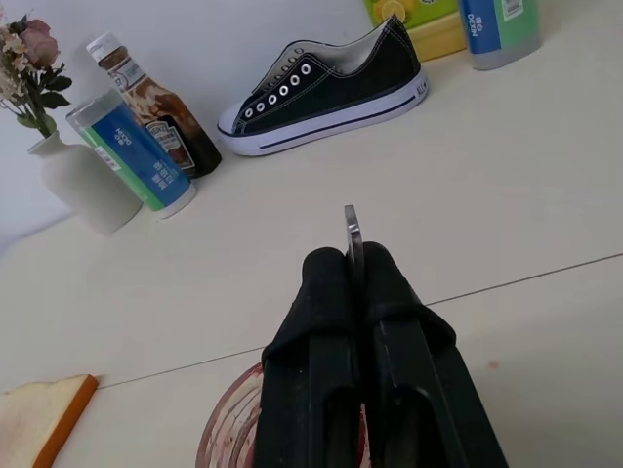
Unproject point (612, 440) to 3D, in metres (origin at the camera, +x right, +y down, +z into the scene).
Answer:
(0.104, 0.071, 0.133)

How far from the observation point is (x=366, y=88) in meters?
0.37

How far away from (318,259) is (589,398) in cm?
13.0

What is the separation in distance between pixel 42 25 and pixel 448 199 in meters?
0.53

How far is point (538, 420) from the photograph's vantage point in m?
0.15

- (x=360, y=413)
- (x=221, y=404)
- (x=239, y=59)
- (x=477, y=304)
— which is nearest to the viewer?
(x=360, y=413)

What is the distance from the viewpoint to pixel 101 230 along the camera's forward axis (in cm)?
52.8

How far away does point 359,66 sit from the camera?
1.231ft

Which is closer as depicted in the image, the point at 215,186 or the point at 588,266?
the point at 588,266

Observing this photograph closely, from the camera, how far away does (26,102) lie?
448 millimetres

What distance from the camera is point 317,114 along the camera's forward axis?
0.40m

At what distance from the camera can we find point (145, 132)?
42.8cm

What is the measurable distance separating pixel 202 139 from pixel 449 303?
15.34 inches

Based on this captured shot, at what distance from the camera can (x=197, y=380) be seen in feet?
0.81

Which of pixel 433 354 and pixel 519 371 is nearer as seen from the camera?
pixel 433 354

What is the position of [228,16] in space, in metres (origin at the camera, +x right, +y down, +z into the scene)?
(-0.103, -0.273, 0.475)

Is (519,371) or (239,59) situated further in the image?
(239,59)

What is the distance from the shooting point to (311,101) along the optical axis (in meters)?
0.41

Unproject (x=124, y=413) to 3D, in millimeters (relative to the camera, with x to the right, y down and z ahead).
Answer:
(-128, 124, 259)

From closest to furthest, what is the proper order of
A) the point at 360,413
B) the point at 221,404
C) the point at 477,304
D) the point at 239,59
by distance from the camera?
the point at 360,413 < the point at 221,404 < the point at 477,304 < the point at 239,59

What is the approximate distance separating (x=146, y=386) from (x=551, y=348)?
250 millimetres

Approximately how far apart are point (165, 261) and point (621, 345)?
0.37 m

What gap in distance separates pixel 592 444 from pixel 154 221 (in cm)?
47.3
